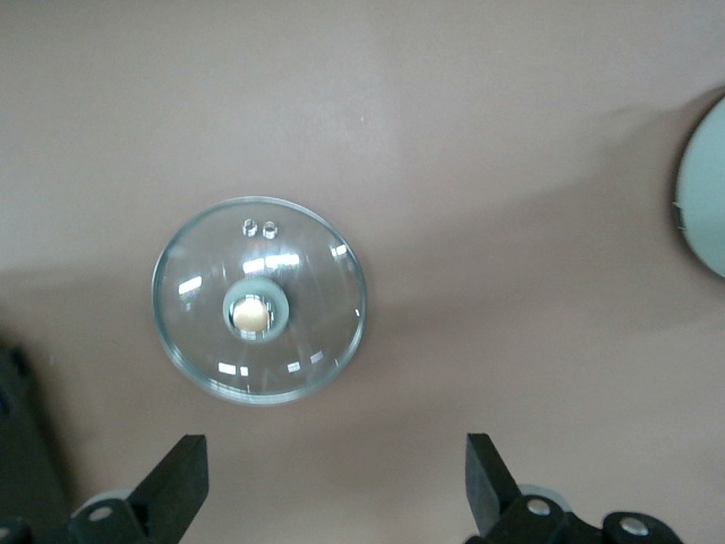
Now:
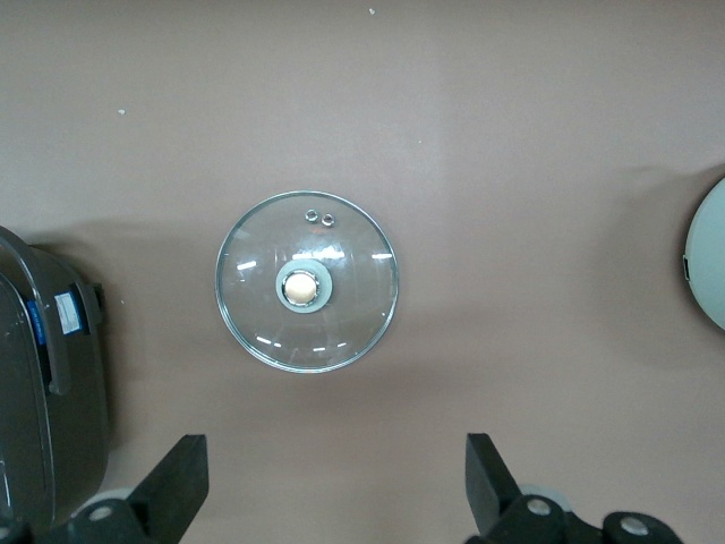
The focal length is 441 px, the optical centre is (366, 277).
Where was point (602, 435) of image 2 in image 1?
[608, 409]
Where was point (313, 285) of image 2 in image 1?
[264, 310]
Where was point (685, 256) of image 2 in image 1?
[677, 203]
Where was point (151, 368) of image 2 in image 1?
[102, 427]
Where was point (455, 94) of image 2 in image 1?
[395, 55]
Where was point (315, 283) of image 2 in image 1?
[267, 309]
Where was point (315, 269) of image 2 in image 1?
[265, 289]
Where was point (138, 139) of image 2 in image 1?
[23, 168]
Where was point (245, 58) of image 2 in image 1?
[132, 47]
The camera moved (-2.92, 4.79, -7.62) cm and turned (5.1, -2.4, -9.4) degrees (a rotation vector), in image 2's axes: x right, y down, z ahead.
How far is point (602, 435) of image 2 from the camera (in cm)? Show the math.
In image 1: (608, 409)
Lens distortion: small
Without the rotation = (608, 409) rotated by (-5.1, 2.4, 9.4) degrees = (612, 499)
Disparity in y = 499 - 435 = 64 px
Pixels from centre = 499 - 277 = 222 px
Depth = (focal length * move down - pixels from centre * move ahead) / disparity = (441 * 4.79 - 222 * (-7.62)) / 64 = (2112.39 - (-1691.64)) / 64 = 3804.03 / 64 = 59.4 cm
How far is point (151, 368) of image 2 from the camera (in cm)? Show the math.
In image 1: (102, 427)
Lens distortion: small
Without the rotation = (102, 427) rotated by (-5.1, 2.4, 9.4) degrees = (95, 423)
Disparity in x = 95 - 151 = -56 px
Pixels from centre = 95 - 366 = -271 px
Depth = (focal length * move right - pixels from centre * move ahead) / disparity = (441 * (-2.92) - (-271) * (-7.62)) / (-56) = (-1287.72 - 2065.02) / (-56) = -3352.74 / (-56) = 59.9 cm
